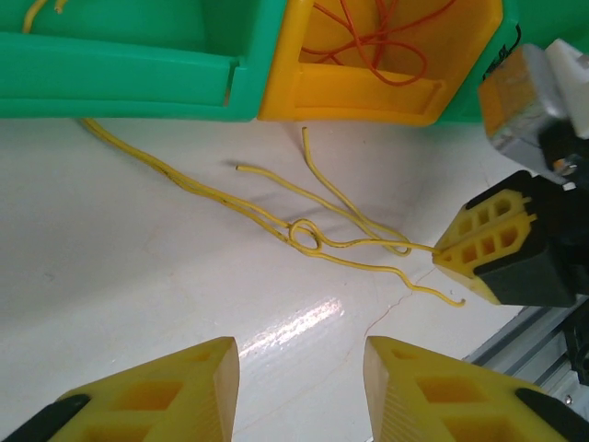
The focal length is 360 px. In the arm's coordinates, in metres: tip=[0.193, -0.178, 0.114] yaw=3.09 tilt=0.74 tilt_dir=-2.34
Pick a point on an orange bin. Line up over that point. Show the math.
Orange bin: at (306, 89)
Where the gripper would land: (197, 307)
Gap right in the image ~ 0.037 m
Gap up in the image ~ 0.101 m
Image right, in the arm's axes = (cos(yaw), sin(yaw)) = (cos(3.09), sin(3.09)) = (-0.999, 0.052)
Image up, in the arm's axes = (-sin(yaw), cos(yaw)) = (-0.052, -0.999)
Move = gap right * image right + gap up * image up = 0.037 * (-0.999, 0.052) + 0.101 * (-0.052, -0.999) = (-0.042, -0.099) m
Target = tip + move = (0.193, -0.178) + (-0.042, -0.099) = (0.151, -0.277) m
Distance to move = sqrt((-0.042)**2 + (-0.099)**2) = 0.108 m
Lined up before moving (within 0.02 m)? 0.108 >= 0.02, so no
